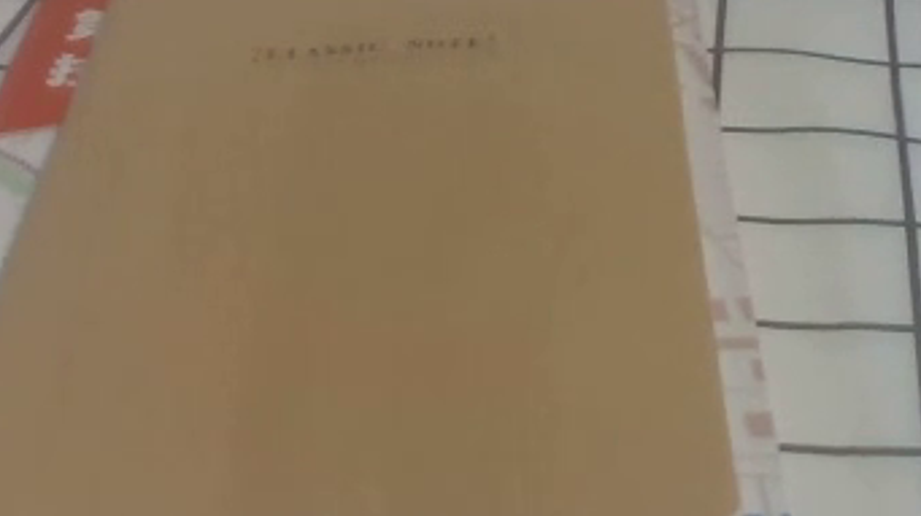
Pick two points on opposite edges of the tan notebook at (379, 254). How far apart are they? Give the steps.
Real size ≈ 13.9 cm
Edges: (9, 258), (700, 251)
Size in pixels = √((700 − 9)² + (258 − 251)²) = 691 px
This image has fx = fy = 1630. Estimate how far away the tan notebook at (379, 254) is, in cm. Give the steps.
Depth = focal length × real size / size in pixels = 1630 × 13.9 / 691 = 32.8 cm
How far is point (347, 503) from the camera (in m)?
0.271
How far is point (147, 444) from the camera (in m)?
0.284
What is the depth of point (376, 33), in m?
0.388
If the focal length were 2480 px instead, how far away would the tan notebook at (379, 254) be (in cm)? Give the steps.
Depth = focal length × real size / size in pixels = 2480 × 13.9 / 691 = 49.9 cm
